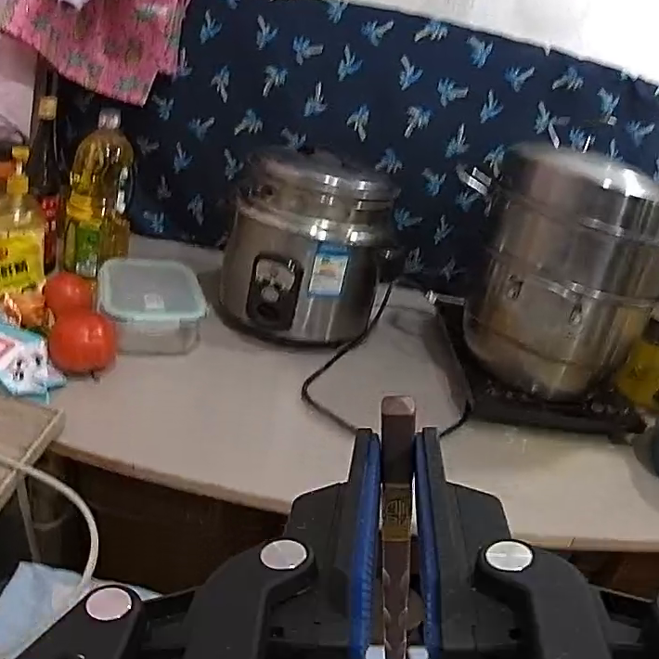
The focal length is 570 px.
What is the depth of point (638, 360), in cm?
90.8
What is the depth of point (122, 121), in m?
0.982
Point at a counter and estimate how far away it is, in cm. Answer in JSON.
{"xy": [248, 418], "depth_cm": 64.2}
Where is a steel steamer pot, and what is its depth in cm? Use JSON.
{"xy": [573, 269], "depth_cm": 69.5}
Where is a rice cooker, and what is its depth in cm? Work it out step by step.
Position in the image: (303, 260)
Endpoints: (230, 231), (381, 268)
Span in pixels = sqrt((381 - 230)^2 + (268 - 231)^2) = 155 px
Actual span: about 22.5 cm
Depth = focal length * actual span / span in pixels = 570 * 22.5 / 155 = 82.7 cm
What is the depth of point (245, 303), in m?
0.784
